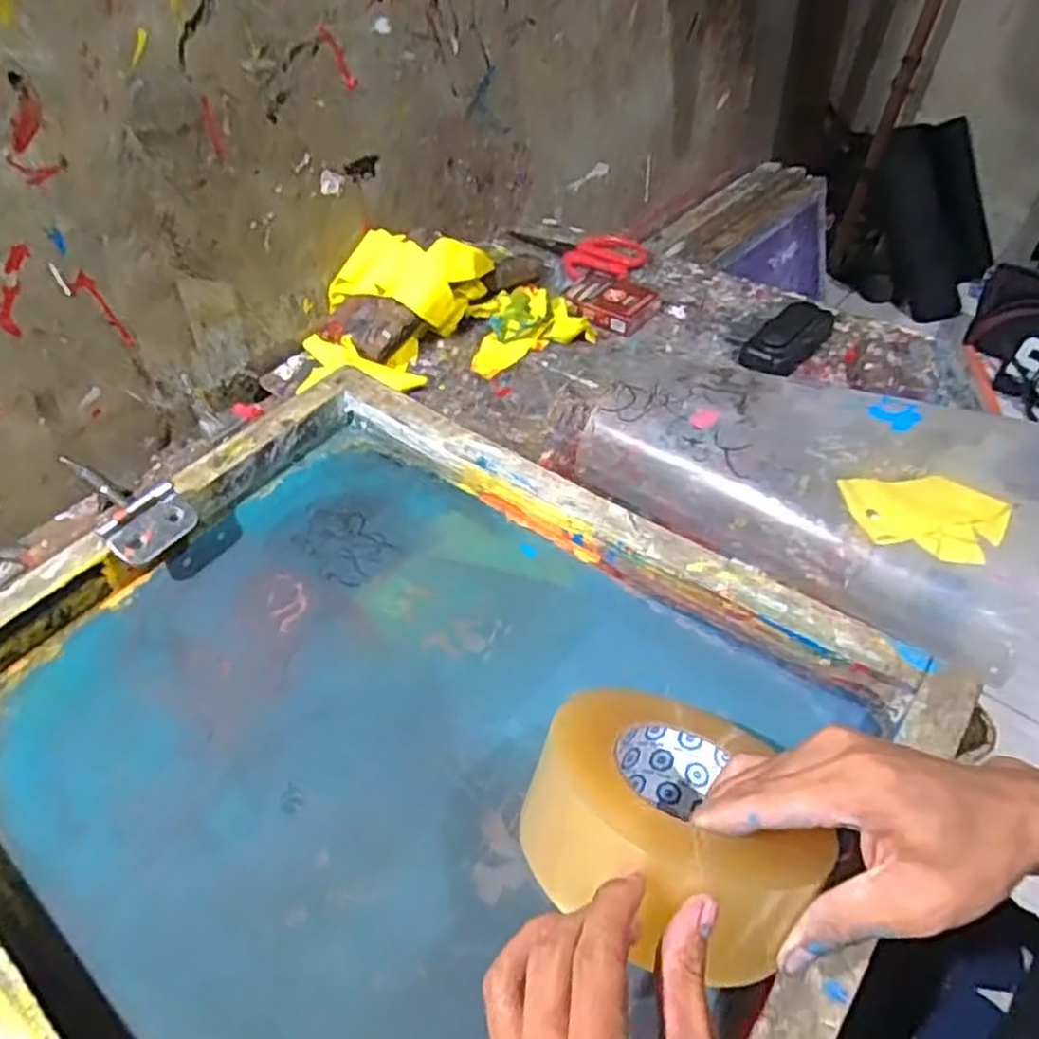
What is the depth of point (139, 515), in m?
0.559
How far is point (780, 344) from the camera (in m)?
0.705
